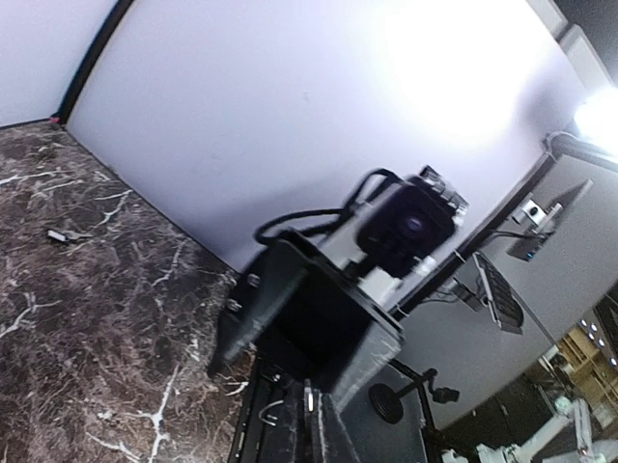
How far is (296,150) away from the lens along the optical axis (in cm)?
70.0

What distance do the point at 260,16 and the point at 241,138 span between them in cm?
27.5

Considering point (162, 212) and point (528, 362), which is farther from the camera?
point (528, 362)

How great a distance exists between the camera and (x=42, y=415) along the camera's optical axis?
0.246 m

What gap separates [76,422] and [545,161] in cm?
98.8

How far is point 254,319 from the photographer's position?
136mm

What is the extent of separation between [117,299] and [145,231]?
7.89 inches

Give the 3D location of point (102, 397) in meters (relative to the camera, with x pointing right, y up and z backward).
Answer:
(-0.242, -0.201, -0.320)

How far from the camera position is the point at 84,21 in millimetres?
526

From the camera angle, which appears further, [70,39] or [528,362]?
[528,362]

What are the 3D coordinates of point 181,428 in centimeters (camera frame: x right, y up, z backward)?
(-15.7, -25.7, -36.4)

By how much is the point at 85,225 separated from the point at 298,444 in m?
0.581

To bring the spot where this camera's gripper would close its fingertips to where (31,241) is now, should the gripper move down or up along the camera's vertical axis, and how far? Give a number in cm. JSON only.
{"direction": "up", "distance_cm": 4.1}

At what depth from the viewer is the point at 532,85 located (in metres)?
0.584

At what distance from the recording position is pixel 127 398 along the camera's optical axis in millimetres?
344

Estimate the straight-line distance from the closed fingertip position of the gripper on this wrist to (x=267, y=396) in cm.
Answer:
47.8

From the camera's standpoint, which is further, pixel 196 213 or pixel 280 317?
pixel 196 213

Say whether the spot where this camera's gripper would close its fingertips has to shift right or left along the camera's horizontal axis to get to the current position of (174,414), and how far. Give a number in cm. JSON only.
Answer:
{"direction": "left", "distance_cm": 17.1}

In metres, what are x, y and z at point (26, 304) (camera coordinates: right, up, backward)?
(-0.359, -0.093, -0.323)

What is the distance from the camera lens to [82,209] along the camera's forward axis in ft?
1.714

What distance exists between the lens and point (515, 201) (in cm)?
67.9

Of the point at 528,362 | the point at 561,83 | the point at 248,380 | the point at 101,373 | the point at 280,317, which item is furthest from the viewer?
the point at 528,362

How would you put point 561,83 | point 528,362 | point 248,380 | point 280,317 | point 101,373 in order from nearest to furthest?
1. point 280,317
2. point 101,373
3. point 248,380
4. point 561,83
5. point 528,362

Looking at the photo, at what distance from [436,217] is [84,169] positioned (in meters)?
0.709

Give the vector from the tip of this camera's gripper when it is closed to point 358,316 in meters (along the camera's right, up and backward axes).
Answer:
(0.029, 0.008, -0.085)

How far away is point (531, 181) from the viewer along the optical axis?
2.147 feet

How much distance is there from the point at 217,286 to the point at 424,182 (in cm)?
57.3
